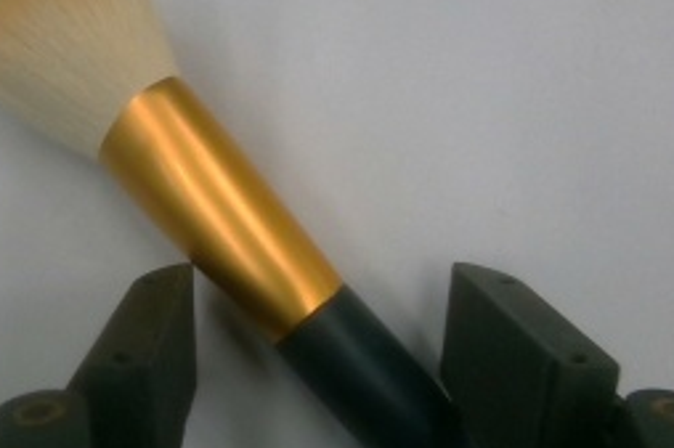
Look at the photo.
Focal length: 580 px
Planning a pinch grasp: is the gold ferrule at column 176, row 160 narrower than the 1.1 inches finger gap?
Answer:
yes
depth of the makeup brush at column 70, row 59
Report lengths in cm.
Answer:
Approximately 8.8 centimeters.
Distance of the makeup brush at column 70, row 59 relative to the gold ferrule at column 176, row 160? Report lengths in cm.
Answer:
approx 2.3 centimeters
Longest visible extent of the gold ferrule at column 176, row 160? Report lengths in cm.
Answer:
Approximately 4.2 centimeters.
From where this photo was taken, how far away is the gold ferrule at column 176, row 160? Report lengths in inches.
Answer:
3.4 inches.
